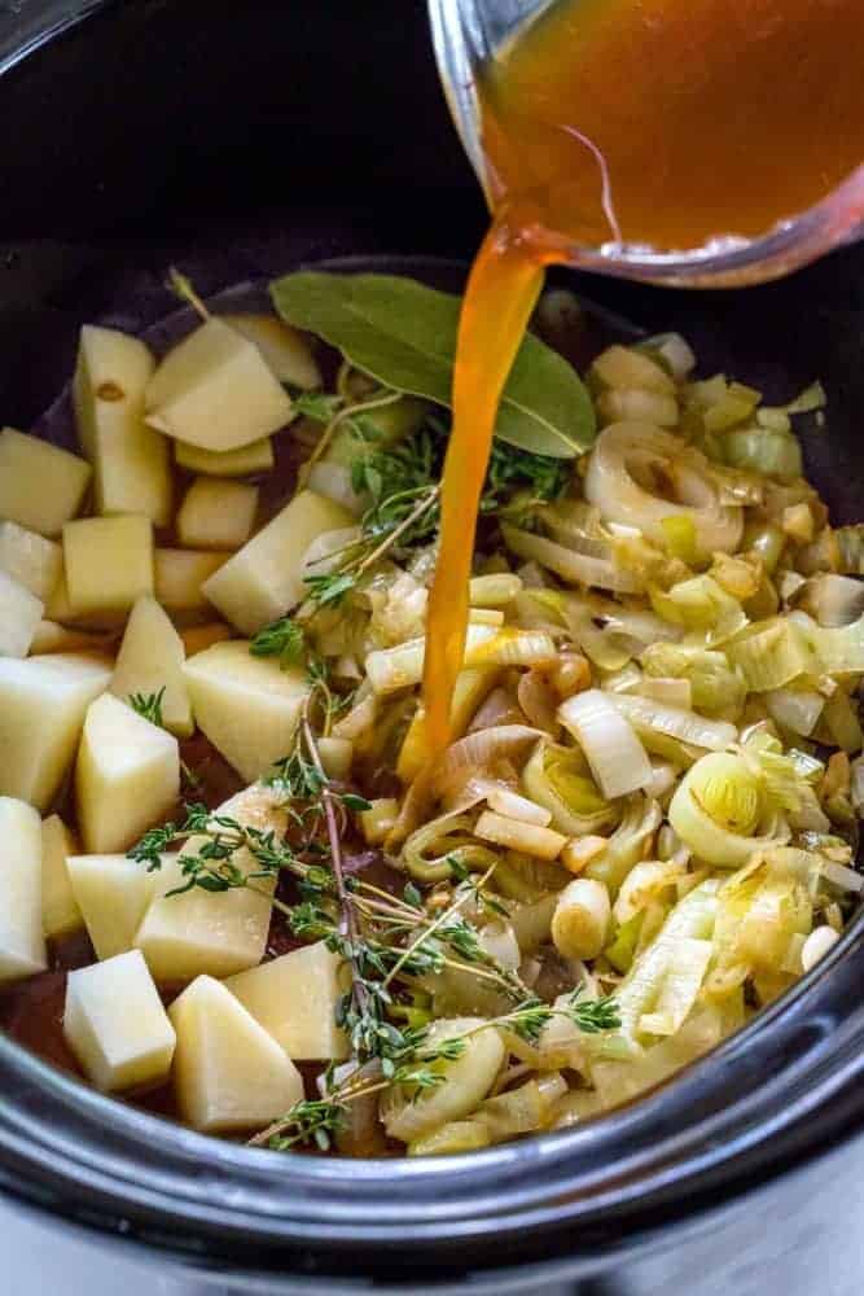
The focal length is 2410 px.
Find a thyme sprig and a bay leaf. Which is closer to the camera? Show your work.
Thyme sprig: pixel (424, 1067), depth ≈ 48.3 cm
Bay leaf: pixel (426, 354), depth ≈ 60.1 cm
Depths: 48.3 < 60.1
Closer to the camera: thyme sprig
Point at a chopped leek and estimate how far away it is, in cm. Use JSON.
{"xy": [723, 811], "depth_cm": 51.7}
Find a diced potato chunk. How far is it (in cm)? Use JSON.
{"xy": [210, 913], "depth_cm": 51.3}
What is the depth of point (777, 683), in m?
0.545
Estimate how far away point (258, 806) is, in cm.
52.8
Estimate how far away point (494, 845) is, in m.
0.530
